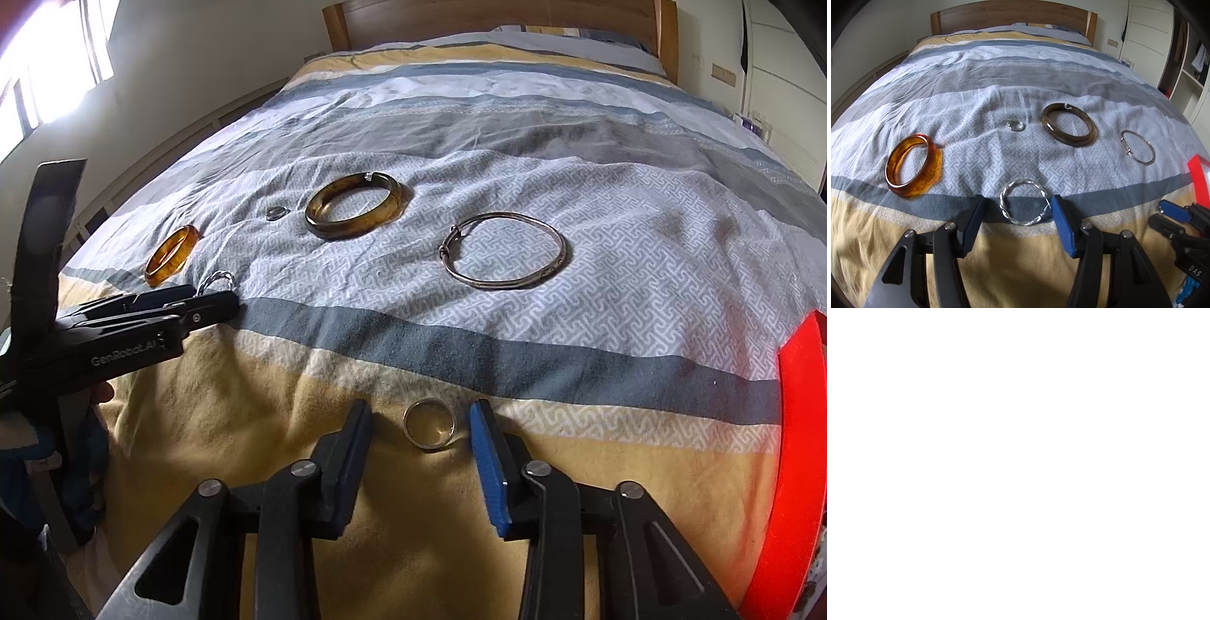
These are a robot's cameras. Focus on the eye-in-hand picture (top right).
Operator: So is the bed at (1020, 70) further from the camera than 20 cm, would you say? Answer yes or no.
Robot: yes
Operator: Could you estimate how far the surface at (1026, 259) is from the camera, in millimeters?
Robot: approximately 83 mm
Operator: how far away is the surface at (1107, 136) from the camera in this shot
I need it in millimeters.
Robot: approximately 171 mm
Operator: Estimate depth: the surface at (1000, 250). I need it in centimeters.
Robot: approximately 8.7 cm
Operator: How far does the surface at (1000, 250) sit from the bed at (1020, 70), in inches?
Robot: approximately 13.1 in
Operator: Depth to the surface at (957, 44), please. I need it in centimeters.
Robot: approximately 73.3 cm
